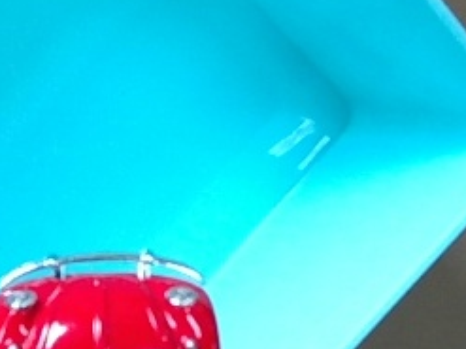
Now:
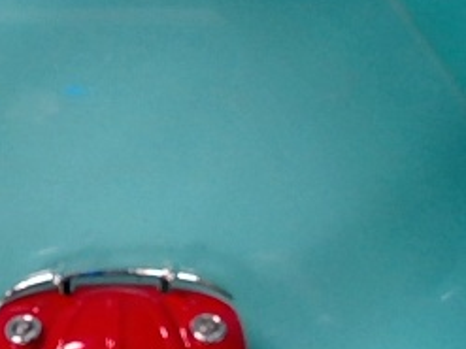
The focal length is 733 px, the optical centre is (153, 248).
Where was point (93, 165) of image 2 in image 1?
[97, 41]
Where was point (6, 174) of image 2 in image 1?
[60, 50]
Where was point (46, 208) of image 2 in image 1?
[79, 64]
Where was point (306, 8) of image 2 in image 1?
out of view
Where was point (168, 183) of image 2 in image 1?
[131, 46]
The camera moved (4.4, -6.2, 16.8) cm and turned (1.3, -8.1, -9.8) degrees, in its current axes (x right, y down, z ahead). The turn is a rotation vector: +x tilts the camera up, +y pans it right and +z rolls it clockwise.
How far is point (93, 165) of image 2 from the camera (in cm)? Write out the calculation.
Same point in image 1: (97, 41)
Lens distortion: small
Corrected for the turn = (97, 41) rotated by (-1.3, 8.1, 9.8) degrees = (235, 61)
Parallax in x = 235 - 93 = 142 px
Pixels from centre = 235 - 153 = 82 px
Depth = (focal length · move right - pixels from centre · move ahead) / parallax = (733 · 4.4 - 82 · 16.8) / 142 = (3225.2 - 1377.6) / 142 = 1847.6 / 142 = 13.0 cm
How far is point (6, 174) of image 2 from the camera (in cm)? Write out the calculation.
Same point in image 1: (60, 50)
Lens distortion: small
Corrected for the turn = (60, 50) rotated by (-1.3, 8.1, 9.8) degrees = (197, 65)
Parallax in x = 197 - 6 = 191 px
Pixels from centre = 197 - 153 = 44 px
Depth = (focal length · move right - pixels from centre · move ahead) / parallax = (733 · 4.4 - 44 · 16.8) / 191 = (3225.2 - 739.2) / 191 = 2486 / 191 = 13.0 cm
